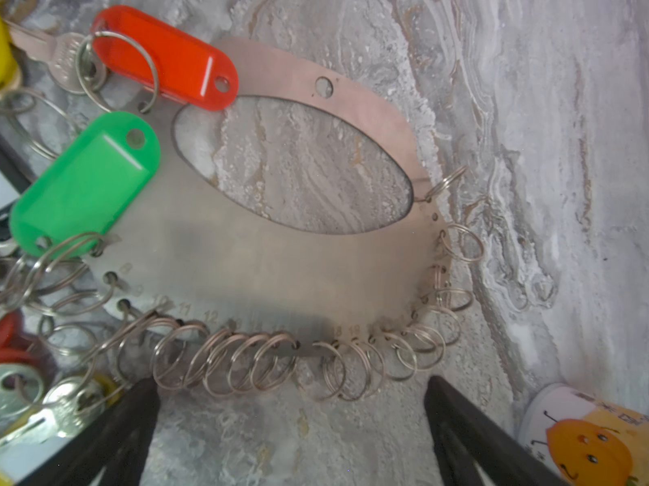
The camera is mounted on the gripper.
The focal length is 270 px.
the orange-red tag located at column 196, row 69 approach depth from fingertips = 0.050 m
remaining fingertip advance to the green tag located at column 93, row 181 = 0.019 m
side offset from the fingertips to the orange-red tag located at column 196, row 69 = 0.031 m to the left
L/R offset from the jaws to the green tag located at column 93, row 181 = 0.058 m to the left
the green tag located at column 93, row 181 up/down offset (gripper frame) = 0.064 m up
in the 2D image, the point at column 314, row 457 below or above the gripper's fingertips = Below
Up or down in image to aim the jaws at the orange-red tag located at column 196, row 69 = Up
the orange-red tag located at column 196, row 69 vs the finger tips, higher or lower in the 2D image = Higher
